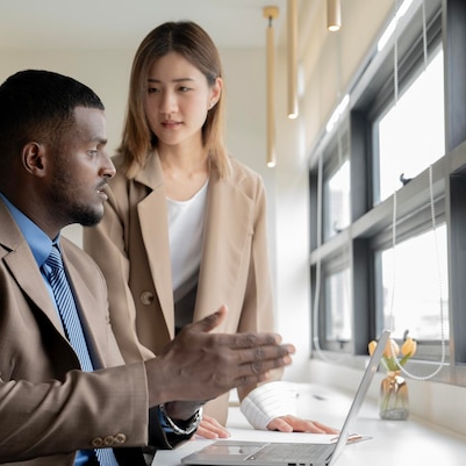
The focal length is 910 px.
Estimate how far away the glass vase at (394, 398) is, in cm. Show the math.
Edges: (394, 371), (394, 420)
True size ≈ 12.5 cm
Size in the image = 420 - 371 = 49 px
Depth = focal length × true size / size in the image = 910 × 12.5 / 49 = 232.1 cm
